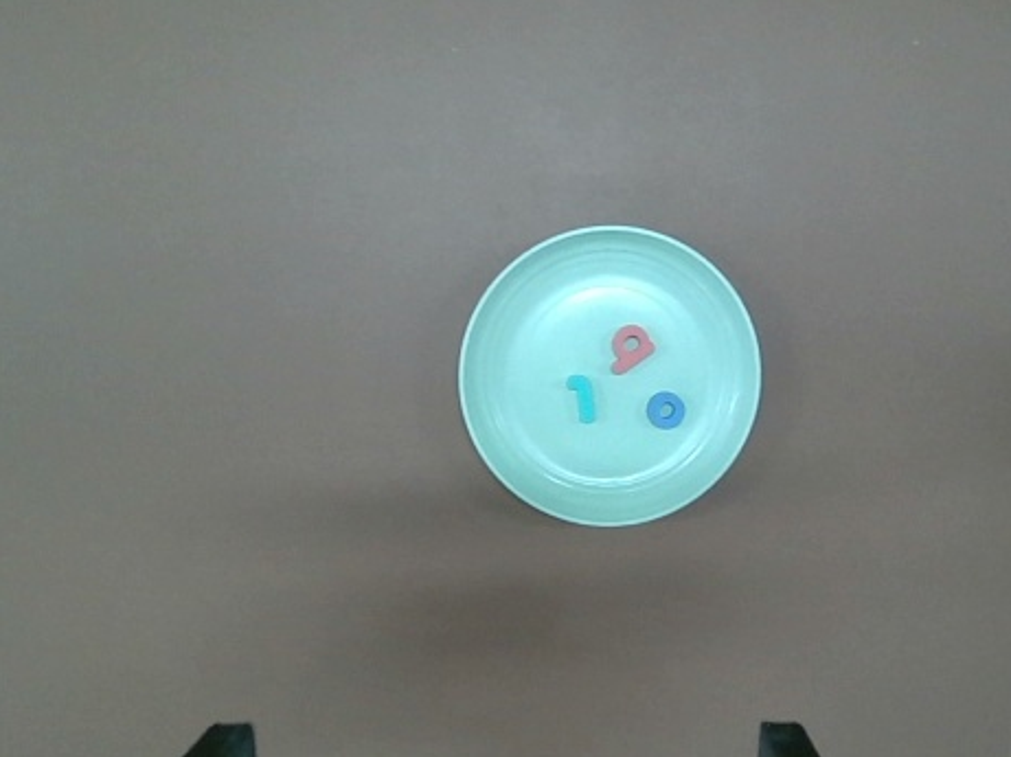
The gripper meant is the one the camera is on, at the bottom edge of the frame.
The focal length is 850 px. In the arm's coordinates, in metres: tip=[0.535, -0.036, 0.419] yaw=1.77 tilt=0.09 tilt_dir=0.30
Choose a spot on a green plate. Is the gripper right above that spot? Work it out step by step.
Green plate: at (608, 356)
Spot straight below the gripper: (543, 404)
Offset right in the picture ~ 0.044 m
Offset up in the picture ~ 0.031 m
Picture right, in the arm's axes = (cos(yaw), sin(yaw)) = (cos(1.77), sin(1.77)) = (-0.198, 0.980)
Picture up, in the arm's axes = (-sin(yaw), cos(yaw)) = (-0.980, -0.198)
Move = offset right * picture right + offset up * picture up = 0.044 * (-0.198, 0.980) + 0.031 * (-0.980, -0.198) = (-0.039, 0.037) m
Goal = tip + move = (0.535, -0.036) + (-0.039, 0.037) = (0.496, 0.001) m
Length of the move = sqrt((-0.039)**2 + 0.037**2) = 0.054 m
Lined up (within 0.02 m)? 0.054 >= 0.02, so no
